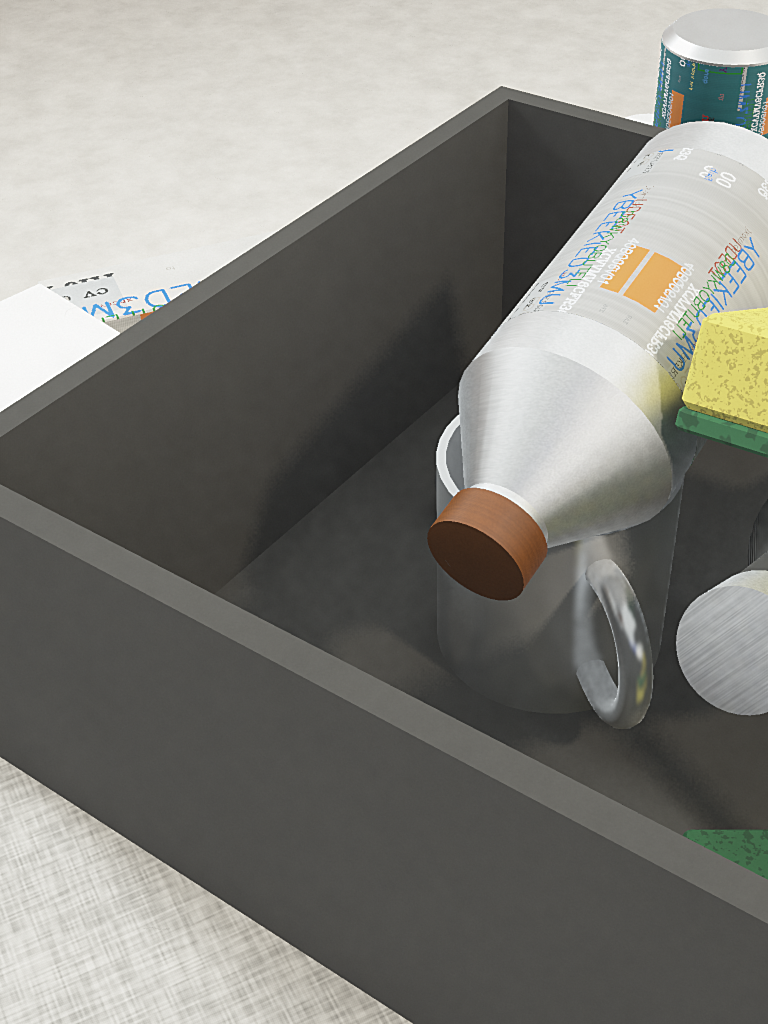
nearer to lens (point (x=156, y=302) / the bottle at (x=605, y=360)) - The bottle at (x=605, y=360)
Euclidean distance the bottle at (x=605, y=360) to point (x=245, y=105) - 95.9 inches
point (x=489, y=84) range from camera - 107.2 inches
